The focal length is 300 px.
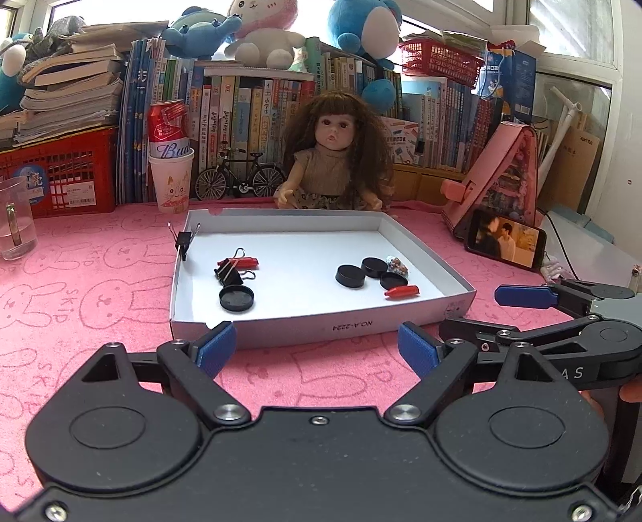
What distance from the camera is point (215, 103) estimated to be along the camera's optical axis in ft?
1.55

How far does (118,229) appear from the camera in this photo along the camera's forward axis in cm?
37.8

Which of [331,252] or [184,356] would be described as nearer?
[184,356]

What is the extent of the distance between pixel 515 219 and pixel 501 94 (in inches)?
17.83

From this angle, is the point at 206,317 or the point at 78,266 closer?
the point at 206,317

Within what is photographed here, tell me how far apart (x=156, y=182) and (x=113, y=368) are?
0.42 metres

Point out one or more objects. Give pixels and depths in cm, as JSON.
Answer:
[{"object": "seated brown-haired doll", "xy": [337, 161], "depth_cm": 48.9}, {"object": "worktop", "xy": [80, 289], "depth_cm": 24.5}]

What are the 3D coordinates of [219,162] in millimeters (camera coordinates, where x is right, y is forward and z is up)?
(-185, 517, 169)

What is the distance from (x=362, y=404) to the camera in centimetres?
19.9

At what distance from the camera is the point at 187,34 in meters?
0.40

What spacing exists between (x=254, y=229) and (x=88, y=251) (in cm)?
24.1

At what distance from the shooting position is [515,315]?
0.32 meters

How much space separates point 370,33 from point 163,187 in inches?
20.31

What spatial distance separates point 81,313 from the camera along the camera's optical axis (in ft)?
0.71

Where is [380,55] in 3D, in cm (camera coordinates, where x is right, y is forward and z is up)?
(14.3, 57.1, 45.6)

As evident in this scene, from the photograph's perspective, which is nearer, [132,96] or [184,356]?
[184,356]

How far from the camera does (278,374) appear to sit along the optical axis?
214mm

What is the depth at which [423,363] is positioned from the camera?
10.3 cm
